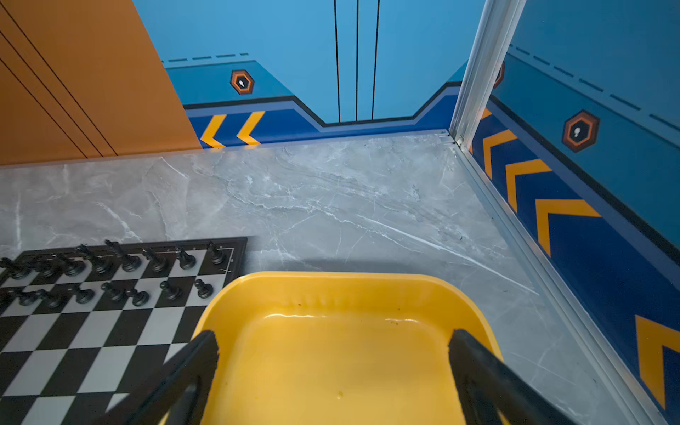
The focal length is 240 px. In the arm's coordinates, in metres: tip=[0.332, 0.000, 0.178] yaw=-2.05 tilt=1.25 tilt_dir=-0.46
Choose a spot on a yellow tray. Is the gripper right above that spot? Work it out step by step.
Yellow tray: pixel (334, 344)
Spot straight below the gripper: (341, 407)
Error right in the image: about -0.006 m
Error up in the image: about 0.048 m
Image right, in the arm's axes = (cos(yaw), sin(yaw)) = (cos(-2.05), sin(-2.05)) = (-0.461, -0.887)
Image up, in the arm's axes = (-sin(yaw), cos(yaw)) = (0.887, -0.461)
Move = error right * image right + error up * image up = -0.006 * (-0.461, -0.887) + 0.048 * (0.887, -0.461) = (0.045, -0.017) m
New position = tip + move = (0.332, 0.000) + (0.045, -0.017) = (0.377, -0.017) m
Length of the move = sqrt(0.045^2 + (-0.017)^2) = 0.048 m
Lined up (within 0.02 m)? 0.048 >= 0.02, so no
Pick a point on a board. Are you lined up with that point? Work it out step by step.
Board: pixel (79, 353)
Spot straight below the gripper: (341, 407)
Error right in the image: about -0.261 m
Error up in the image: about 0.041 m
Image right, in the arm's axes = (cos(yaw), sin(yaw)) = (cos(-2.05), sin(-2.05)) = (-0.461, -0.887)
Image up, in the arm's axes = (-sin(yaw), cos(yaw)) = (0.887, -0.461)
Move = error right * image right + error up * image up = -0.261 * (-0.461, -0.887) + 0.041 * (0.887, -0.461) = (0.157, 0.213) m
New position = tip + move = (0.332, 0.000) + (0.157, 0.213) = (0.489, 0.213) m
Length of the move = sqrt(0.157^2 + 0.213^2) = 0.265 m
Lined up (within 0.02 m)? 0.265 >= 0.02, so no
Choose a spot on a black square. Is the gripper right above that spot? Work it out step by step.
Black square: pixel (147, 359)
Spot straight below the gripper: (341, 407)
Error right in the image: about -0.188 m
Error up in the image: about 0.036 m
Image right, in the arm's axes = (cos(yaw), sin(yaw)) = (cos(-2.05), sin(-2.05)) = (-0.461, -0.887)
Image up, in the arm's axes = (-sin(yaw), cos(yaw)) = (0.887, -0.461)
Move = error right * image right + error up * image up = -0.188 * (-0.461, -0.887) + 0.036 * (0.887, -0.461) = (0.119, 0.150) m
New position = tip + move = (0.332, 0.000) + (0.119, 0.150) = (0.451, 0.150) m
Length of the move = sqrt(0.119^2 + 0.150^2) = 0.191 m
Lined up (within 0.02 m)? 0.191 >= 0.02, so no
